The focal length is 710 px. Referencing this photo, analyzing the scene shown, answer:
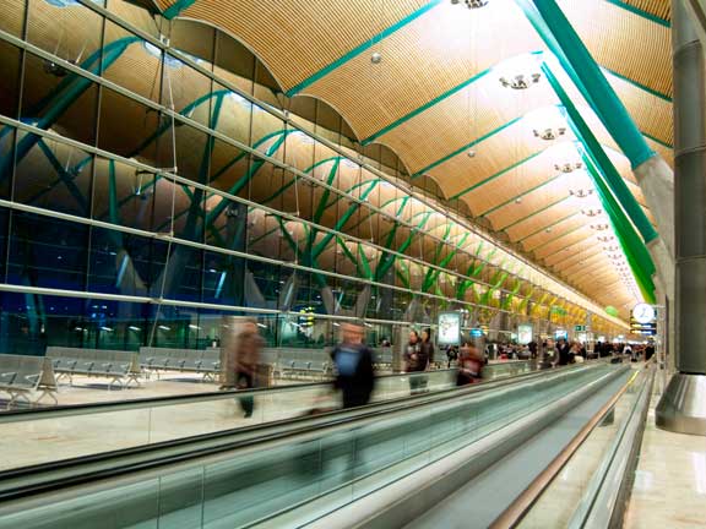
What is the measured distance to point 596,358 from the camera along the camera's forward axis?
5777 centimetres

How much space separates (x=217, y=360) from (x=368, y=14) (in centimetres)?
1212

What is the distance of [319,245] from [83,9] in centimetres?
1142

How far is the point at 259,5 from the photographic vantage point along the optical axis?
21.3m

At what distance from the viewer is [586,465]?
267 inches

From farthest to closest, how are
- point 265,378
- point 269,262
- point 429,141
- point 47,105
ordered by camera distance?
point 429,141, point 269,262, point 47,105, point 265,378

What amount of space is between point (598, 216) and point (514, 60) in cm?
3836

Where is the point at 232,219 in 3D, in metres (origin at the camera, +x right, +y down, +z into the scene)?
(-3.58, -1.33, 21.07)

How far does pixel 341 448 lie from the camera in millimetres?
6946

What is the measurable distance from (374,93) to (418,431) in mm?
20703

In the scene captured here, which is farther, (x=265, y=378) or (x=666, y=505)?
(x=265, y=378)

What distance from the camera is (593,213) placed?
61.0 m

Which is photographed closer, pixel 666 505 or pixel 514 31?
pixel 666 505

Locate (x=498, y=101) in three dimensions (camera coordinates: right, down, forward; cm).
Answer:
(664, -748, 3239)

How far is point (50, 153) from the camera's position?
15538mm

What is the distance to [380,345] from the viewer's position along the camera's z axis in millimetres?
30274

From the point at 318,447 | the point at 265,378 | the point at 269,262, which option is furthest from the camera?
the point at 269,262

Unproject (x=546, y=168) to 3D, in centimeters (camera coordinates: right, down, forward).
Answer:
(1220, -608, 4479)

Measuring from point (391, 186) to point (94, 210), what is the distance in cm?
1779

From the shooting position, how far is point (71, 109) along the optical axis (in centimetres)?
1606

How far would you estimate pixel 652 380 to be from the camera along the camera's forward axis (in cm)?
2664

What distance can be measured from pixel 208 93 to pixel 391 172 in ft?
43.4

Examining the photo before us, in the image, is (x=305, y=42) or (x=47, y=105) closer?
(x=47, y=105)
